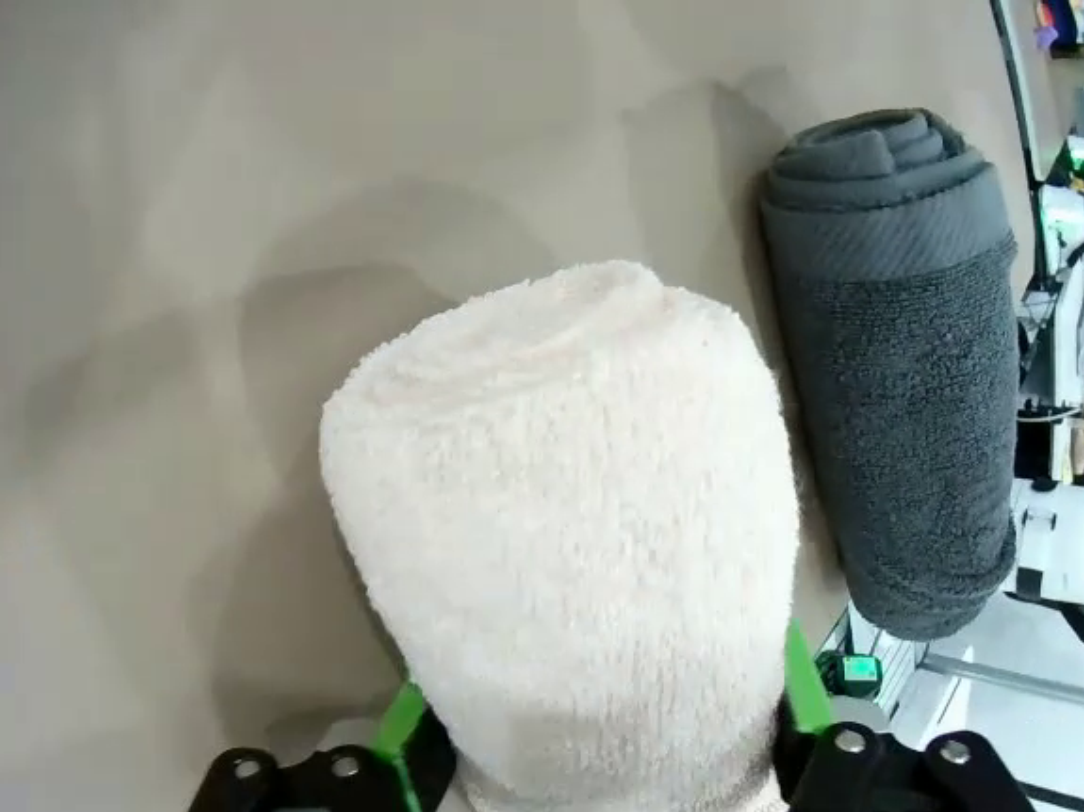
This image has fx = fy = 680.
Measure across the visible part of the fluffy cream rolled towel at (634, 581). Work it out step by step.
True size ≈ 6.9 cm
Edges: (405, 655), (800, 528)
Size in the image = √((800 − 405)² + (655 − 528)²) = 415 px
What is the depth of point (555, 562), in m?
0.094
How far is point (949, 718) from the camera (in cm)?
90.7
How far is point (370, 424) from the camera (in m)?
0.093
